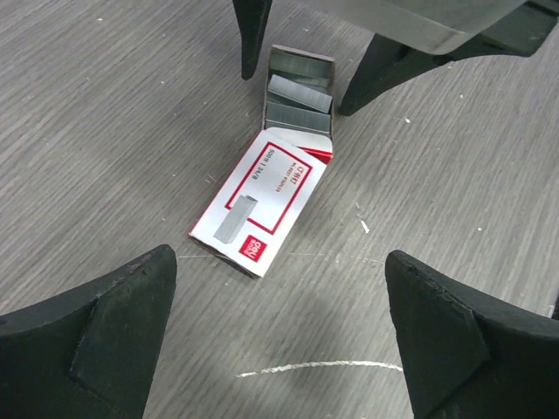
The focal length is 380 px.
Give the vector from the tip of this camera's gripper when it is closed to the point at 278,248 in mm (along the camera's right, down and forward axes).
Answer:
(0, -1, 27)

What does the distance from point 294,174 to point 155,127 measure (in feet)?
0.252

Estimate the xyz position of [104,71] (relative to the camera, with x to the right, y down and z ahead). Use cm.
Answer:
(-9.4, -7.4, 20.2)

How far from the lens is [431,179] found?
0.728 ft

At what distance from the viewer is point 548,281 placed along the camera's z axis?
214 mm

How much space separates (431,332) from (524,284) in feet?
0.484

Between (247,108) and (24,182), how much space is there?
116 mm

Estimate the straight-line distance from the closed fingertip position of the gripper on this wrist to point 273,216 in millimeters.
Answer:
35

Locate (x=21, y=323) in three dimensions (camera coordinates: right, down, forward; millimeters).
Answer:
(-50, 22, 73)

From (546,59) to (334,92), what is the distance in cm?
18.2

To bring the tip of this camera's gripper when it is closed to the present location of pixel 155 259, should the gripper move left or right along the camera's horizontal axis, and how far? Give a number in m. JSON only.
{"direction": "left", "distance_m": 0.041}

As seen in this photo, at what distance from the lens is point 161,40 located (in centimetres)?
21.6

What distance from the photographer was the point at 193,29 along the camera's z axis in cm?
22.3

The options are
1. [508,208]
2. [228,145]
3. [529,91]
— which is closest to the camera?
[228,145]

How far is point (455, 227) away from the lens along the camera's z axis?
21.4 cm

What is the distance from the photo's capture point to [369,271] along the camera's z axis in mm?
194

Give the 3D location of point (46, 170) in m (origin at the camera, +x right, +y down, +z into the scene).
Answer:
(-0.110, -0.018, 0.178)

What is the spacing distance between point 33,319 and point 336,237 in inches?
5.68

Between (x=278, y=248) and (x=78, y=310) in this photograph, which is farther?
(x=278, y=248)

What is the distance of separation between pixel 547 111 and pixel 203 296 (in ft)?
0.870

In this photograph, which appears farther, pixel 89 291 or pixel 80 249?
pixel 80 249

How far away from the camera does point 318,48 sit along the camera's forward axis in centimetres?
23.8

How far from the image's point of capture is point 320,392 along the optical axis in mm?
169

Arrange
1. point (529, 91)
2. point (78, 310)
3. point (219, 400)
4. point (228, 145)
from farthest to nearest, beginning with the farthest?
point (529, 91) > point (228, 145) > point (219, 400) > point (78, 310)

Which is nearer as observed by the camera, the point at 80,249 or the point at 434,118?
the point at 80,249

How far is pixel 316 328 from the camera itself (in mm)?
179

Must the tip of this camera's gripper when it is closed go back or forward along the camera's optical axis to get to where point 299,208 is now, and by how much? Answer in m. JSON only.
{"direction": "forward", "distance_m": 0.035}
